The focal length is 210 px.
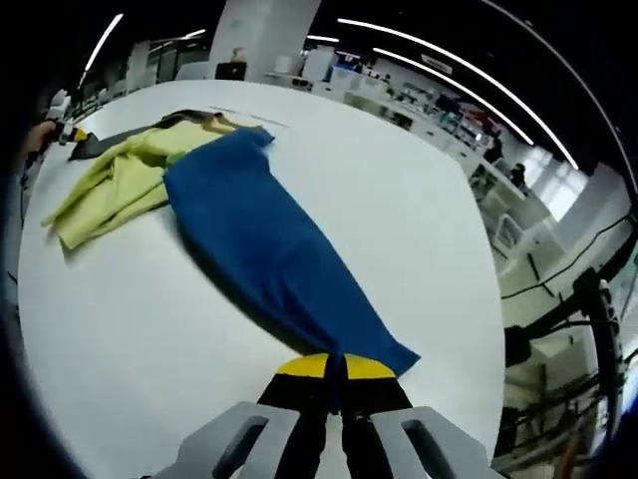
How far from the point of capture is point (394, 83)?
4.161 metres

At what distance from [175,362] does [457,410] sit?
197 millimetres

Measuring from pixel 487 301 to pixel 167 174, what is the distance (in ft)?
1.211

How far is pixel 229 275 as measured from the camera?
13.0 centimetres

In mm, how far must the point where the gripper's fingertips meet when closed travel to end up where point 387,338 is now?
27

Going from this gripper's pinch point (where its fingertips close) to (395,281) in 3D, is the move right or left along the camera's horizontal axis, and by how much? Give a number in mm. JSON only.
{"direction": "right", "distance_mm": 45}

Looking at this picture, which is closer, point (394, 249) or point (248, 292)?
point (248, 292)

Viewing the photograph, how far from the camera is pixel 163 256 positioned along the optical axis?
0.124 meters

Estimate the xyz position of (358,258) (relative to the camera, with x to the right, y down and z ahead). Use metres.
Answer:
(0.024, 0.002, 0.181)

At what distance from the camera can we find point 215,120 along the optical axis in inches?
11.95

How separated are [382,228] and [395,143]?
42.2cm

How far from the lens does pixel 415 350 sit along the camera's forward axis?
0.451ft

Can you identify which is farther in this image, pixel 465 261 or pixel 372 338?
pixel 465 261

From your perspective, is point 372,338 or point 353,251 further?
point 353,251

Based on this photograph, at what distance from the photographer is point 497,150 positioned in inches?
93.93

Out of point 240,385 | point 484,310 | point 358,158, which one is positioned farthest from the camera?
point 358,158

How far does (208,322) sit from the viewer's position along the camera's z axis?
0.359 ft

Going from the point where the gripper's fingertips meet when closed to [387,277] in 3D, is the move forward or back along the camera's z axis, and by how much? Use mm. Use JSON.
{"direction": "forward", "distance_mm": 49}

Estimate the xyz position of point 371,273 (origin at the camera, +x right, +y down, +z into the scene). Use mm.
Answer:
(34, 15, 174)

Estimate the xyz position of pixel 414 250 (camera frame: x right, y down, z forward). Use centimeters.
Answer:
(8.9, -0.6, 21.3)

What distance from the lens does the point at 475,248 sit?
0.268 metres

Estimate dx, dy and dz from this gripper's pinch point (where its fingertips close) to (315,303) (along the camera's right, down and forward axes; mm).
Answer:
(-21, -25, 3)

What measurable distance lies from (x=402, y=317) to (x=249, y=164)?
211 millimetres

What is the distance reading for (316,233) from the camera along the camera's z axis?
0.171m

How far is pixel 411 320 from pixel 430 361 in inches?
1.46

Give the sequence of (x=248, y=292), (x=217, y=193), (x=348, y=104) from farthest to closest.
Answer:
(x=348, y=104)
(x=217, y=193)
(x=248, y=292)

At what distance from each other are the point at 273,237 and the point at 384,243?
4.25 inches
